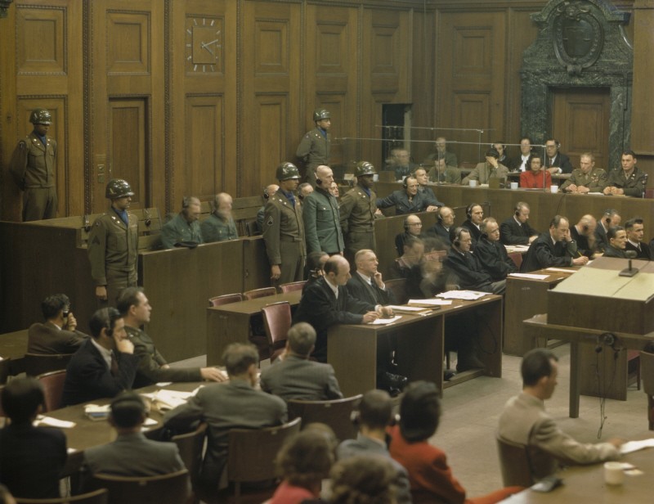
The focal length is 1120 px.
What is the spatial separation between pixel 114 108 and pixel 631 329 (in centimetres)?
714

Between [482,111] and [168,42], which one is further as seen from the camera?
[482,111]

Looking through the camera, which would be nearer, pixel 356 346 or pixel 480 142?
pixel 356 346

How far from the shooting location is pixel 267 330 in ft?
26.4

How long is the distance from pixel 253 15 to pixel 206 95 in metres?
1.31

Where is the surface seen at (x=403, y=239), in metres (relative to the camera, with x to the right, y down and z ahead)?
(0.77, -0.13, 11.24)

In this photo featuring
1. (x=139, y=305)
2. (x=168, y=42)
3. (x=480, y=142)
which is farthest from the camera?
(x=480, y=142)

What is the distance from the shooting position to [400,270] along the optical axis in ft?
31.8

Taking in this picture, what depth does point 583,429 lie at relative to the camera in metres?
7.76

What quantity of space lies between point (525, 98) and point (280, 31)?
402 centimetres

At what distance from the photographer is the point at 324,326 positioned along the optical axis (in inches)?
308

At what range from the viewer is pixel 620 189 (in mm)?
12773

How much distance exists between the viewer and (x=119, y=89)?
40.0 ft

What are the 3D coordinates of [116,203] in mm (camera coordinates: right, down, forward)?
(-1744, -403, 9242)

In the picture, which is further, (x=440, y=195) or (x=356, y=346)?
(x=440, y=195)

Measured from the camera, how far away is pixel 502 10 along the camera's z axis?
16406 mm

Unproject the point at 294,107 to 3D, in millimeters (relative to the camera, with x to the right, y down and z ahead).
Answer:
(-423, -1888, 14594)

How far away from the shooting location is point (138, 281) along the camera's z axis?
9.34m

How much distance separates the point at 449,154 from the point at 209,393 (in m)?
9.57

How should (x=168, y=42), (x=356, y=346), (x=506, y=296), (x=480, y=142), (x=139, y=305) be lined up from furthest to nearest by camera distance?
1. (x=480, y=142)
2. (x=168, y=42)
3. (x=506, y=296)
4. (x=356, y=346)
5. (x=139, y=305)

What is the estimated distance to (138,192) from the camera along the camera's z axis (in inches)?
497

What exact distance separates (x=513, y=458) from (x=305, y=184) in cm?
721

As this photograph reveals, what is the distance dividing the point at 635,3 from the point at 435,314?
7192mm
